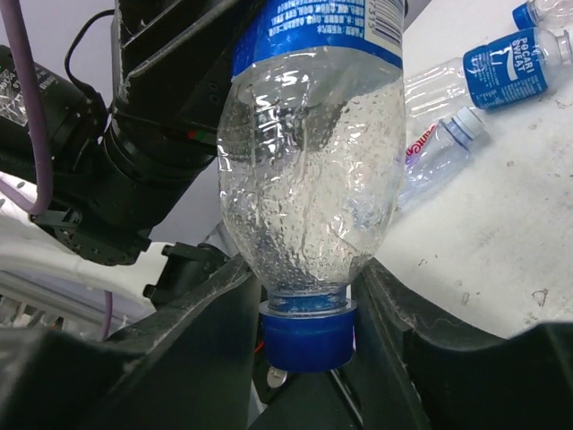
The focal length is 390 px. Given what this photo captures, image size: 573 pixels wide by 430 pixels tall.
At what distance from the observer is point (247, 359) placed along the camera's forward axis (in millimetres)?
108

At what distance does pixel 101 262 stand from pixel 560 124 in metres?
0.421

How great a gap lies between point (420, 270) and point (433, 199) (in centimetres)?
8.5

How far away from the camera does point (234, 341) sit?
0.293ft

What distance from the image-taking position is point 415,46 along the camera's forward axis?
1.984 feet

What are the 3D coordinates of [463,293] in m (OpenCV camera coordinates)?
(0.155, 0.069, 0.330)

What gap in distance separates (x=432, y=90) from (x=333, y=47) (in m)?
0.373

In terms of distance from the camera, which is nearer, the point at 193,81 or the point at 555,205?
the point at 193,81

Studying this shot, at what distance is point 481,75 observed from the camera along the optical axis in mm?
388

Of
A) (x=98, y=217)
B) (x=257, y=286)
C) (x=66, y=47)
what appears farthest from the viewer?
(x=66, y=47)

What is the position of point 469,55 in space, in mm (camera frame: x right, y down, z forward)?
(195, -170, 399)

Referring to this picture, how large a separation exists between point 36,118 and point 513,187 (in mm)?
370

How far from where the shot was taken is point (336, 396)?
1.198 ft

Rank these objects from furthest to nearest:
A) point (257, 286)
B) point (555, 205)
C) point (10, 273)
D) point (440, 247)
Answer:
point (10, 273) → point (440, 247) → point (555, 205) → point (257, 286)

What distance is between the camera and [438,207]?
15.86 inches

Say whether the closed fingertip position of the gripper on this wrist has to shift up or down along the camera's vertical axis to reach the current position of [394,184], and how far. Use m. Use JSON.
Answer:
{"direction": "up", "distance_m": 0.027}

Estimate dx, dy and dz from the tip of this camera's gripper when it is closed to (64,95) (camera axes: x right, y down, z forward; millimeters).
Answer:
(-126, -82, 65)

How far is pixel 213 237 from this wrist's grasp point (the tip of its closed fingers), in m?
0.597

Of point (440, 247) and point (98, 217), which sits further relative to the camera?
point (440, 247)

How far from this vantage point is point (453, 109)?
0.428 m

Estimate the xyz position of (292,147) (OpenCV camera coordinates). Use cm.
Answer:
(0.2, -1.8, 10.4)

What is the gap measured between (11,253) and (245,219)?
1.331 ft

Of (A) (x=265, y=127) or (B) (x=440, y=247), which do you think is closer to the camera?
(A) (x=265, y=127)

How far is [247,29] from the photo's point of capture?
0.123m

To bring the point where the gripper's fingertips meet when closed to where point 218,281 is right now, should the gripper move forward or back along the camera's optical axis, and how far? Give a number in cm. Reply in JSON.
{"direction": "back", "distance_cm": 3.1}

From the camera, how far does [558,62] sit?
0.358 metres

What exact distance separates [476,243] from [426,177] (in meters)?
0.110
